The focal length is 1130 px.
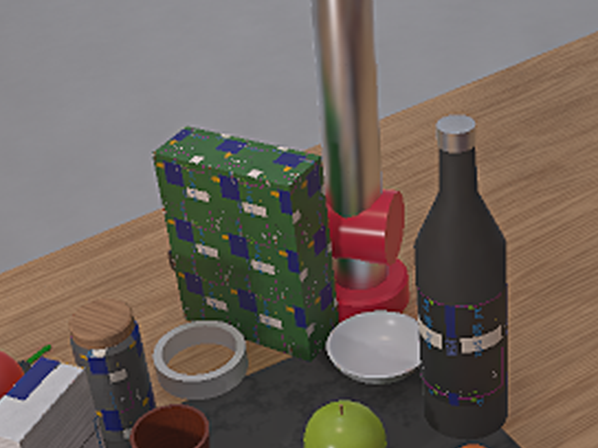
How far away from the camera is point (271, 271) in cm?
109.4

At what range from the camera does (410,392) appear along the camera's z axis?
1.087 m

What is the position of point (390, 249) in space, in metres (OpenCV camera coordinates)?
(0.090, 0.025, 1.134)

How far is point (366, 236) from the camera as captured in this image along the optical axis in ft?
3.663

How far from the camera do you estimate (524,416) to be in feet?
3.440

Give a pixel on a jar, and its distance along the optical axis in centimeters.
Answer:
(113, 365), 100.8 centimeters

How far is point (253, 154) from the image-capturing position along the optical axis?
1.072 meters

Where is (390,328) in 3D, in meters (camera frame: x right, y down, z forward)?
(0.090, 0.104, 1.146)

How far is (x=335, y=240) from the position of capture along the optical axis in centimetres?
113.0

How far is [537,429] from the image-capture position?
1.033 metres

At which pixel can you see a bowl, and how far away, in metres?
(377, 348), 1.138 metres

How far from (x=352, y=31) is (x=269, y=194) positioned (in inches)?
6.53

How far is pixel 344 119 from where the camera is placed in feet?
3.503
